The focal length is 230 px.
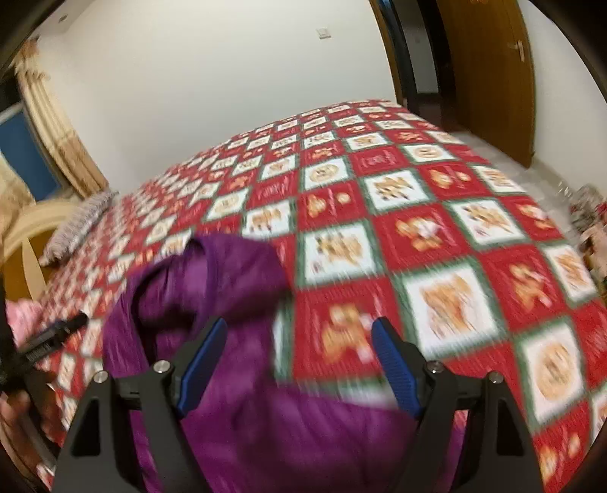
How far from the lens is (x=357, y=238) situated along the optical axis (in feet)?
0.832

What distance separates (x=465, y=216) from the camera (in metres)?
0.218

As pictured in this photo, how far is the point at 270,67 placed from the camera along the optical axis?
114.3 cm

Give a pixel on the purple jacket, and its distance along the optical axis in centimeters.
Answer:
(242, 409), 14.3 centimeters

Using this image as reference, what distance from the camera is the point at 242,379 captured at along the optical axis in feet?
0.516

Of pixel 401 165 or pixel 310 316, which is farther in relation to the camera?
pixel 401 165

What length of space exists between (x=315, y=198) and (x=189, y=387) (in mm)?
305

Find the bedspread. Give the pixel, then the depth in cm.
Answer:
(436, 235), 21.8 cm

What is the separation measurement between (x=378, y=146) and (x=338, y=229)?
9.28 inches

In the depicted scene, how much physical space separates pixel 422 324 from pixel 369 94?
181.5 centimetres

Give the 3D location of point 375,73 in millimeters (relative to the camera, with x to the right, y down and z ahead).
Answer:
(592, -1389, 1244)

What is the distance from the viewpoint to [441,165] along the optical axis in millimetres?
293

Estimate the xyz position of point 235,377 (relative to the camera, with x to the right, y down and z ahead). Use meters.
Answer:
(-0.047, 0.092, 0.159)

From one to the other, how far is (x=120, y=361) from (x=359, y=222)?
321 mm

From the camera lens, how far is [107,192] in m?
1.069

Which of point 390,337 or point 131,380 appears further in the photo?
point 390,337

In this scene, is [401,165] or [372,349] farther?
[401,165]

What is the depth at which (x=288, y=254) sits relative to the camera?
274 millimetres

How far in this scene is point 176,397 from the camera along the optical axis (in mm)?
60
